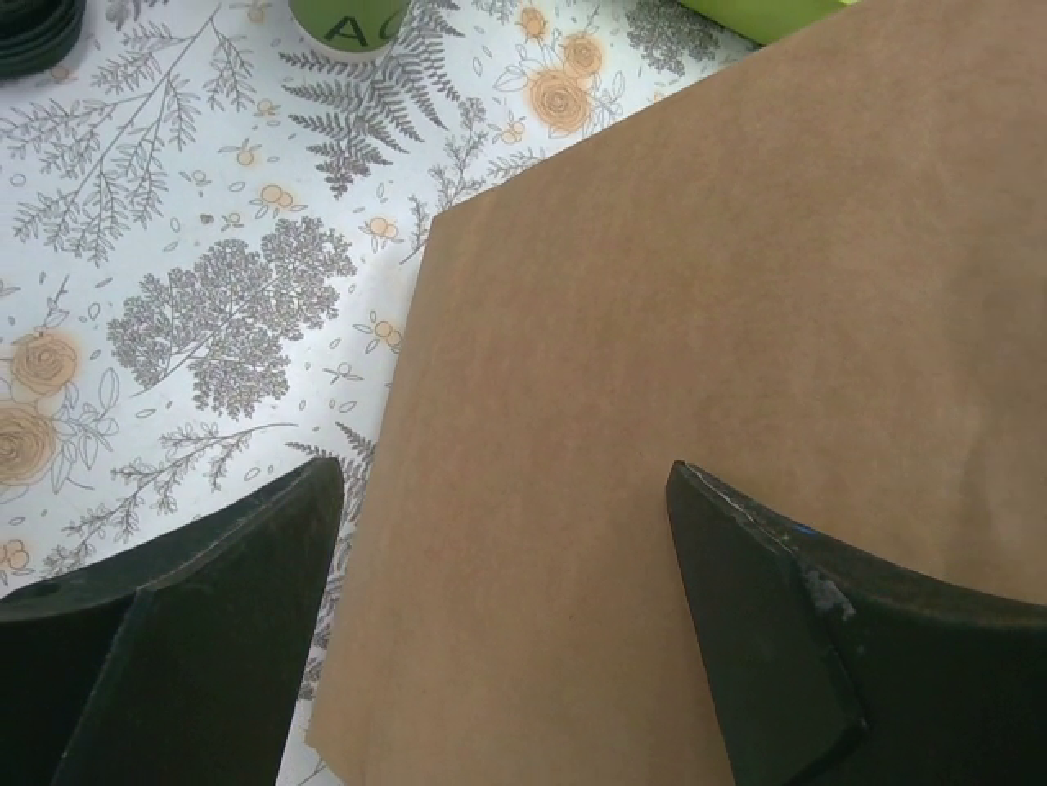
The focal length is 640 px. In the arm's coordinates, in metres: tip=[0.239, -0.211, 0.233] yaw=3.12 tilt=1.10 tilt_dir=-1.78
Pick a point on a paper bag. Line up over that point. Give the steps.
Paper bag: pixel (776, 285)
Going straight down, the gripper lands at: (407, 495)
Gap right in the image ≈ 0.058 m
Gap up in the image ≈ 0.044 m
Image right, in the arm's axes = (cos(yaw), sin(yaw)) = (cos(3.12), sin(3.12)) = (-1.000, 0.022)
Image up, in the arm's axes = (-sin(yaw), cos(yaw)) = (-0.022, -1.000)
Move = gap right × image right + gap up × image up = 0.058 × (-1.000, 0.022) + 0.044 × (-0.022, -1.000) = (-0.059, -0.043) m
Goal = tip + move = (0.239, -0.211) + (-0.059, -0.043) = (0.180, -0.254) m
Length of the move = √((-0.059)² + (-0.043)²) = 0.073 m
Lined up to begin with (within 0.02 m)? 0.073 ≥ 0.02, so no
